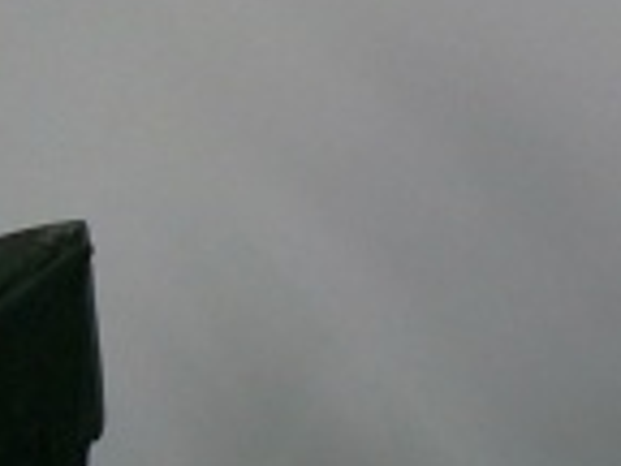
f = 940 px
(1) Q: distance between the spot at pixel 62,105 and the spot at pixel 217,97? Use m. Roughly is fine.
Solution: Around 0.03 meters
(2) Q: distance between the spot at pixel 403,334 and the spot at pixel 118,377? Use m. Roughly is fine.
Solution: Around 0.04 meters
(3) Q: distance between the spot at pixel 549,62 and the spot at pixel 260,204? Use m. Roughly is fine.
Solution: Around 0.06 meters
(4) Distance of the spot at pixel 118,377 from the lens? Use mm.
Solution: Around 148 millimeters
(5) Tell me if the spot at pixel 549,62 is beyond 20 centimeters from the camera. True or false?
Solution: False
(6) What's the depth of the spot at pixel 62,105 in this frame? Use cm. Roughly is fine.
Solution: Around 18 centimeters
